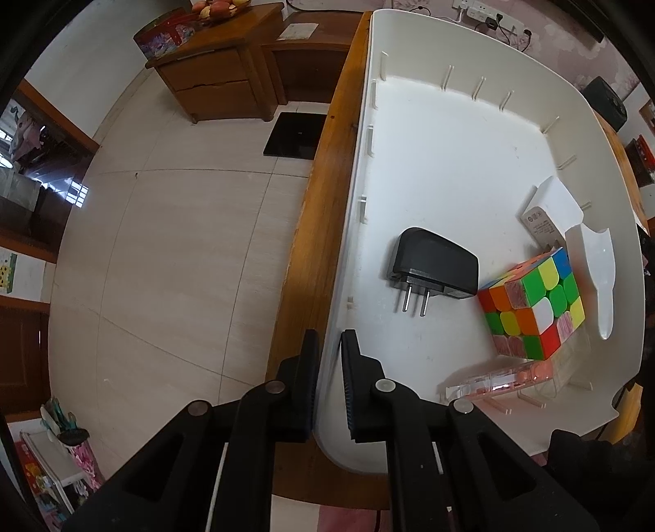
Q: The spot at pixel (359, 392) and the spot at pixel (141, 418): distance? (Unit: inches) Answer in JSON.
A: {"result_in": 50.5}
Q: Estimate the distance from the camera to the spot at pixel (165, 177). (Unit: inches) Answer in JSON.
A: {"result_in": 37.7}
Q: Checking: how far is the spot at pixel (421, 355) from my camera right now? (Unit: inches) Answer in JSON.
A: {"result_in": 6.2}
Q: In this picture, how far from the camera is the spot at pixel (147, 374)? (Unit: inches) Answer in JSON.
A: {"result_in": 31.7}
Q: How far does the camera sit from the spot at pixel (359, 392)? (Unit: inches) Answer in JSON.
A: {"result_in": 3.0}
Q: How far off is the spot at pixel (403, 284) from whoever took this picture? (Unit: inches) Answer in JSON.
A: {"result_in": 6.3}
